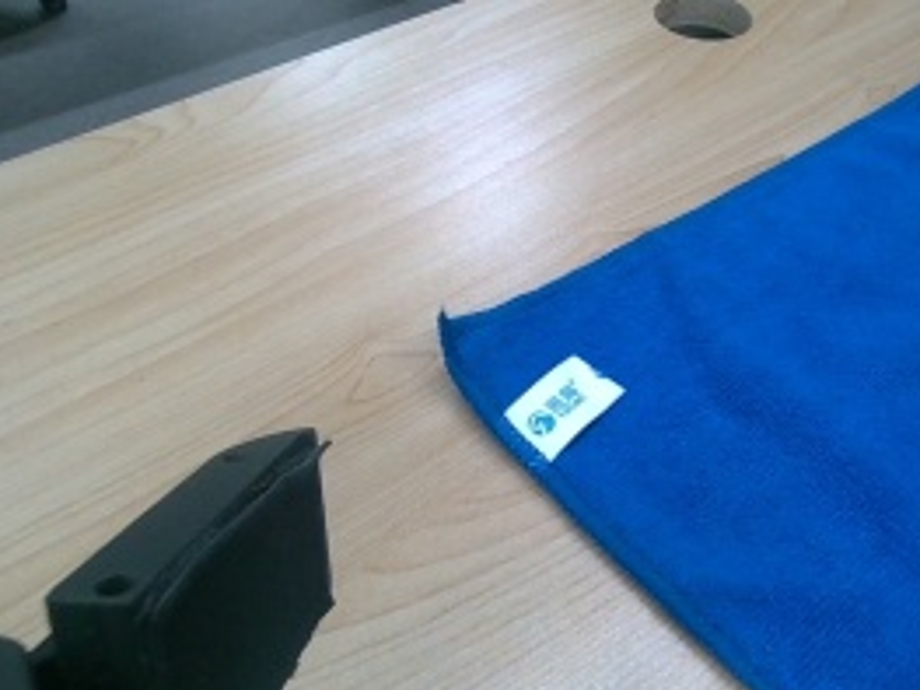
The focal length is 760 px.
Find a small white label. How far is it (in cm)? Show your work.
Pixel: (564, 401)
Opposite edges: (543, 380), (585, 427)
Span in the image = sqrt((585 - 543)^2 + (427 - 380)^2) = 63 px
Real span ≈ 2.0 cm
Distance from the camera = focal length * real span / span in the image = 760 * 2.0 / 63 = 24.1 cm
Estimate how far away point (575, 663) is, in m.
0.183
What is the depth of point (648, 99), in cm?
33.2
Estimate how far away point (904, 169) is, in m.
0.304
